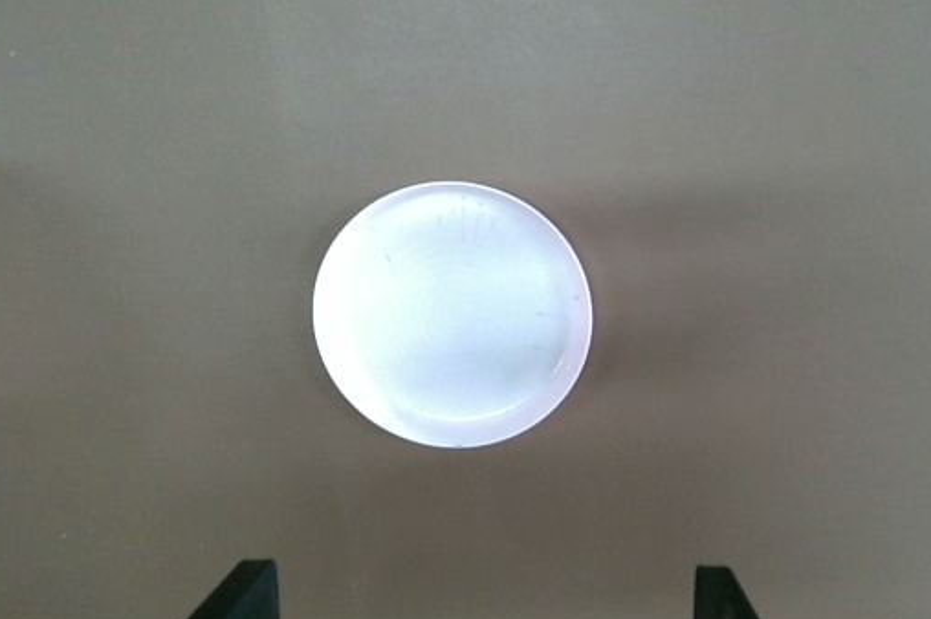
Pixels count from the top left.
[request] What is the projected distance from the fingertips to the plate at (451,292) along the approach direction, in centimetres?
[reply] 32.8 centimetres forward.
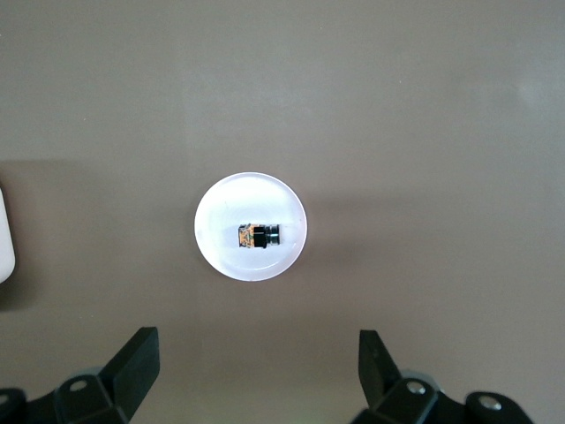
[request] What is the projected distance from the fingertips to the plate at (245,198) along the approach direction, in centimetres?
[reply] 41.7 centimetres forward.
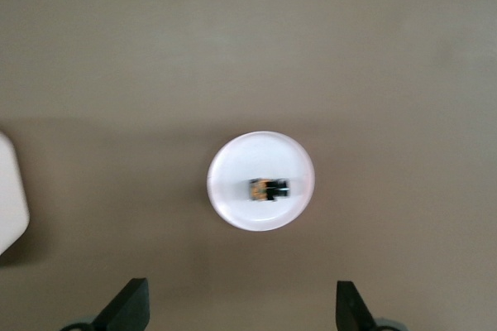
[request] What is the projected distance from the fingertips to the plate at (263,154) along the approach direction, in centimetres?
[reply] 41.7 centimetres forward.
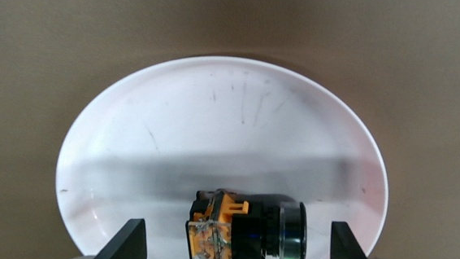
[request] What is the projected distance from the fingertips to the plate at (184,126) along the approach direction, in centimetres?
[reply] 1.8 centimetres forward.
